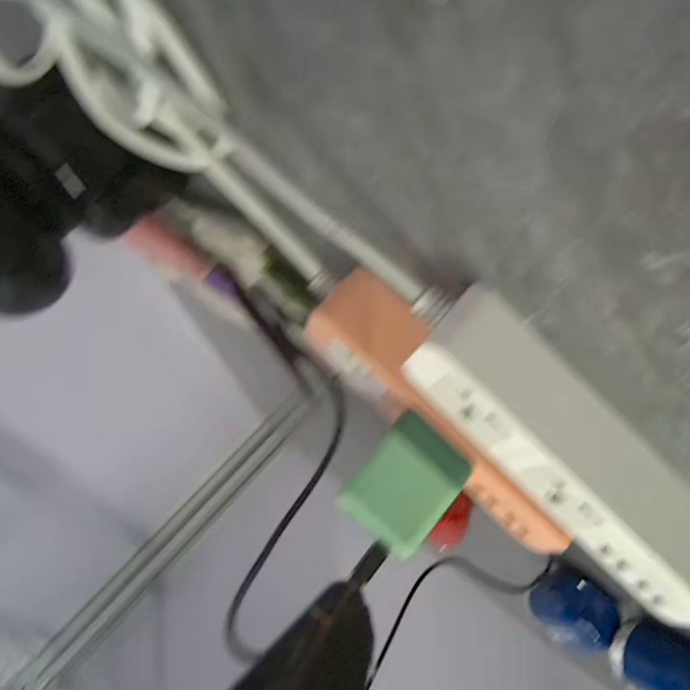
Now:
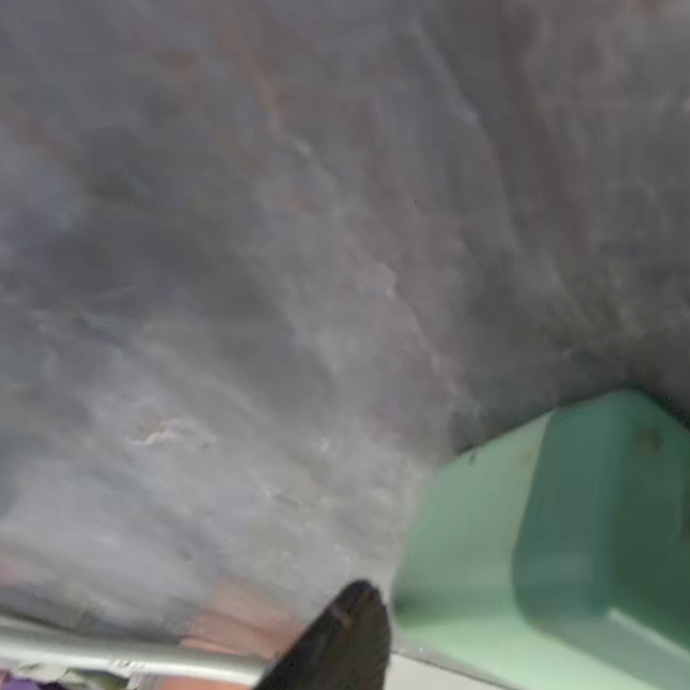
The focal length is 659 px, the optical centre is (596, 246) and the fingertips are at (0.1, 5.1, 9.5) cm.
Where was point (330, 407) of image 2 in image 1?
out of view
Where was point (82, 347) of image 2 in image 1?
out of view
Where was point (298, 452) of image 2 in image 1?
[559, 28]
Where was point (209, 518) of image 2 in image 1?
[453, 102]
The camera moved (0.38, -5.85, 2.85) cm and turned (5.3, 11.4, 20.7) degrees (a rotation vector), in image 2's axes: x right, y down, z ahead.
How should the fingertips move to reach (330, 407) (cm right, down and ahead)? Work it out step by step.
Match in image 1: out of view, so can't triangulate
Estimated depth ≈ 10.9 cm
Right of the camera ≈ -4.4 cm
Down from the camera ≈ 2.5 cm
From the fingertips = (right, down, depth) − fingertips = (-4.4, 2.5, 10.9) − (0.1, 5.1, 9.5) = (-4.5, -2.6, 1.4) cm
Between the fingers? no
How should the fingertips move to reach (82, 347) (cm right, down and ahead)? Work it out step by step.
Match in image 1: out of view, so can't triangulate
Estimated depth ≈ 11.0 cm
Right of the camera = (x − centre x) × depth ÷ focal length = (82 − 596) × 11.0 ÷ 659 = -8.6 cm
Down from the camera = (y − centre y) × depth ÷ focal length = (347 − 246) × 11.0 ÷ 659 = 1.7 cm
From the fingertips = (right, down, depth) − fingertips = (-8.6, 1.7, 11.0) − (0.1, 5.1, 9.5) = (-8.7, -3.4, 1.5) cm
Between the fingers? no
